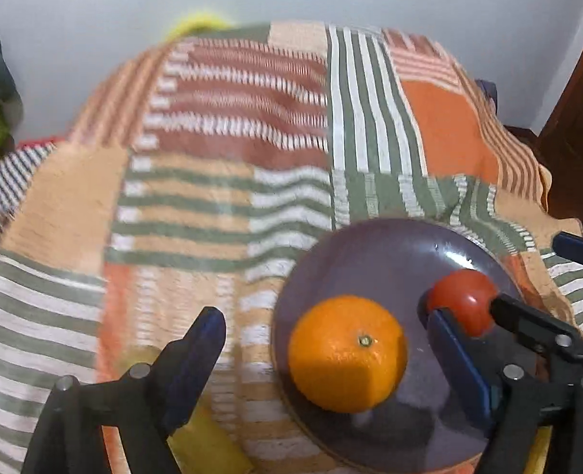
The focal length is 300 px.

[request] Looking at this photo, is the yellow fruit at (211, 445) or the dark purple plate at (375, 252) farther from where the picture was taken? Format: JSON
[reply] {"answer": "dark purple plate"}
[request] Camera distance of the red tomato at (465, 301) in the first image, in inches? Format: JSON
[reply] {"answer_in": 6.3}
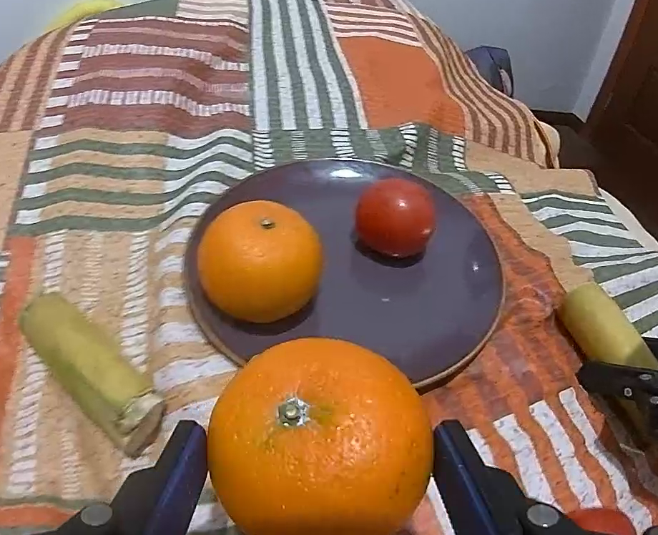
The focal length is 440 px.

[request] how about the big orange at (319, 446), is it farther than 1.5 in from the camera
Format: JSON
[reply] {"answer": true}
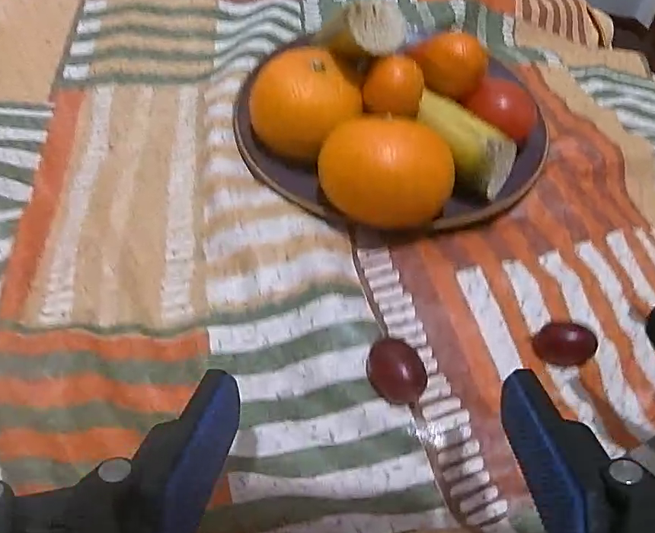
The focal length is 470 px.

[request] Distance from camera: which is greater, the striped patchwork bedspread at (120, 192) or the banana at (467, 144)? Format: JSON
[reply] {"answer": "striped patchwork bedspread"}
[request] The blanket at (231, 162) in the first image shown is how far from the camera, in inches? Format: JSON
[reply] {"answer_in": 10.1}
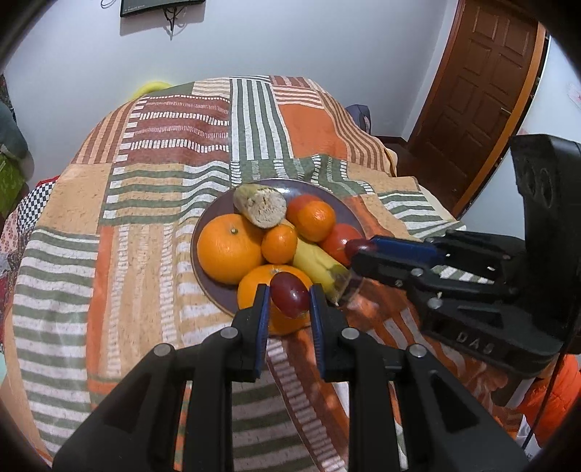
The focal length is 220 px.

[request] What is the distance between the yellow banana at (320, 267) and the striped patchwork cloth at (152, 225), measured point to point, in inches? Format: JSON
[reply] {"answer_in": 8.3}
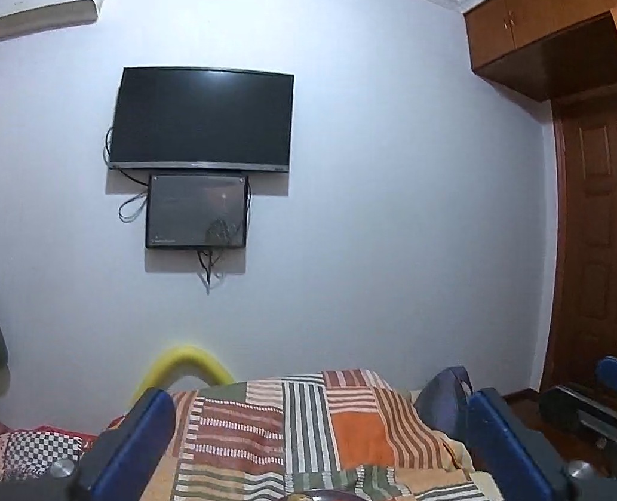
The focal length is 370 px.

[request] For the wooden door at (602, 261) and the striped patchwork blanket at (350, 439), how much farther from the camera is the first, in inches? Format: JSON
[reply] {"answer_in": 36.9}
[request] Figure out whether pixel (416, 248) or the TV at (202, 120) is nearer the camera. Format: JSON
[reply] {"answer": "TV at (202, 120)"}
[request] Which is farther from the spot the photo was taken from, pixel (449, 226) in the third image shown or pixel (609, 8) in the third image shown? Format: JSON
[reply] {"answer": "pixel (609, 8) in the third image shown"}
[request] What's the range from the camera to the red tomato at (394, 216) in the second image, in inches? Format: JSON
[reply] {"answer_in": 10.2}
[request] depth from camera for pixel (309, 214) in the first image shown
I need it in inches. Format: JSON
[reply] {"answer_in": 9.6}
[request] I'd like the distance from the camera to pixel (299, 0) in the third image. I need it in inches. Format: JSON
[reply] {"answer_in": 14.4}
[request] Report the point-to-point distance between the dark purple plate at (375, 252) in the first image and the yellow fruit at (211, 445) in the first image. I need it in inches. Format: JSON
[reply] {"answer_in": 6.9}
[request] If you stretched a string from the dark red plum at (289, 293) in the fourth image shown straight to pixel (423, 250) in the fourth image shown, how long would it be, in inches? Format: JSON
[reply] {"answer_in": 3.8}
